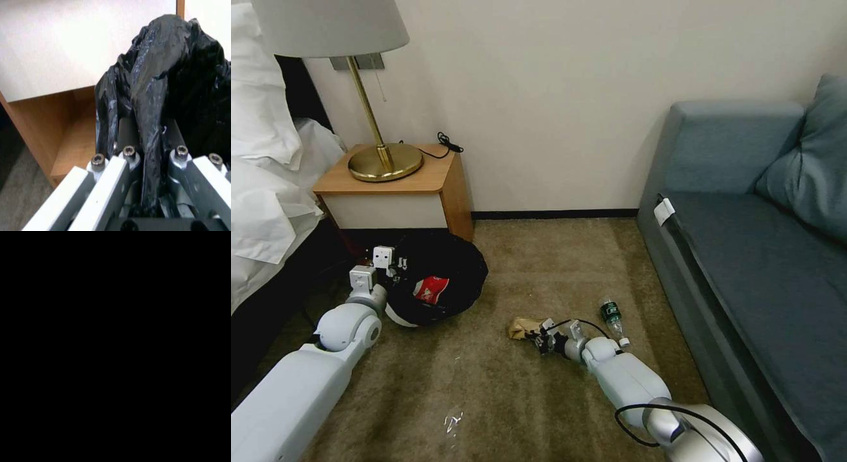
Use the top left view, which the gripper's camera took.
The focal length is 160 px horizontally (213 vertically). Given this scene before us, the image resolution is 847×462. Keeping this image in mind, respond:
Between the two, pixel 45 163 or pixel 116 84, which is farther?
pixel 45 163

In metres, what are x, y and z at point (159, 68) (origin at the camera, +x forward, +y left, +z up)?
(0.105, -0.030, 0.024)

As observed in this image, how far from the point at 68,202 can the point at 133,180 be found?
0.133ft

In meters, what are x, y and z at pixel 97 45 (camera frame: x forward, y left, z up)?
(0.276, 0.031, 0.092)

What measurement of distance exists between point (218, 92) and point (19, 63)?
32.6cm

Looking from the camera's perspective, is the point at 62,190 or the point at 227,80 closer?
the point at 62,190

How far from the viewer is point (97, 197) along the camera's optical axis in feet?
0.23

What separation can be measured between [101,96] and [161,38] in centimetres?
6.7

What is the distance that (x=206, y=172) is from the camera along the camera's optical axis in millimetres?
72

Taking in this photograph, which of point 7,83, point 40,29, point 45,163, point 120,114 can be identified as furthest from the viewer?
point 45,163

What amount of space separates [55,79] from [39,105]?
0.577 ft

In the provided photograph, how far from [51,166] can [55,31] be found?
1.093 ft

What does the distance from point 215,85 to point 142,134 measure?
4.77 inches

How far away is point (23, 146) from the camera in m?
0.71

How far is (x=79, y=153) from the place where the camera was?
1.692ft

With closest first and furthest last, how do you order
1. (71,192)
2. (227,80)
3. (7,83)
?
(71,192)
(227,80)
(7,83)

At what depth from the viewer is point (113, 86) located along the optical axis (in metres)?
0.14

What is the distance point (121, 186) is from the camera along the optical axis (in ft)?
0.27

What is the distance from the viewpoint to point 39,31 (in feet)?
0.89

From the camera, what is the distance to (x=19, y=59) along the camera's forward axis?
0.974 feet

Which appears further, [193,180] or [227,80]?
[227,80]

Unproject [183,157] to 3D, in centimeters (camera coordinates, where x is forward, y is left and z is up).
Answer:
(9.0, -4.1, -1.9)

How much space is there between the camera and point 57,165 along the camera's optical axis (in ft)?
1.66
